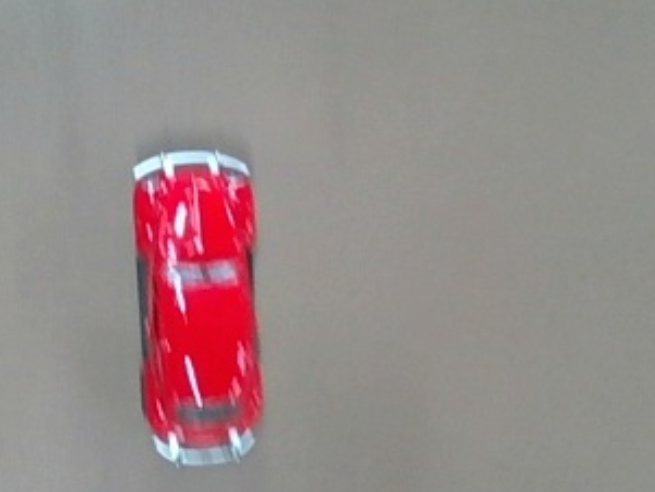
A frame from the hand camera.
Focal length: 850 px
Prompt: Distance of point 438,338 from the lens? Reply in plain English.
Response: From the viewpoint of this photo, point 438,338 is 35.7 centimeters away.

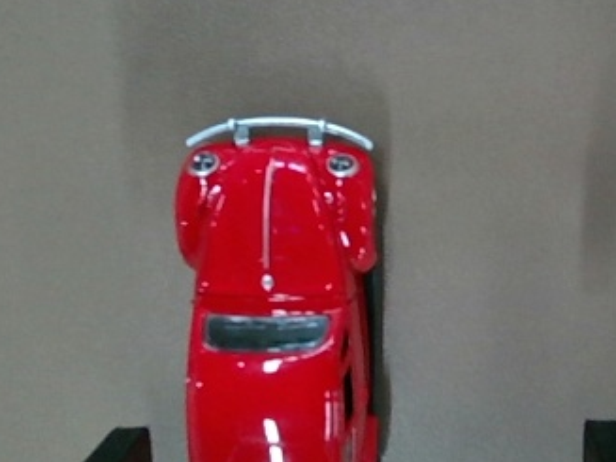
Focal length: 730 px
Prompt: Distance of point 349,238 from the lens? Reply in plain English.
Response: From the viewpoint of this photo, point 349,238 is 16.6 centimeters away.

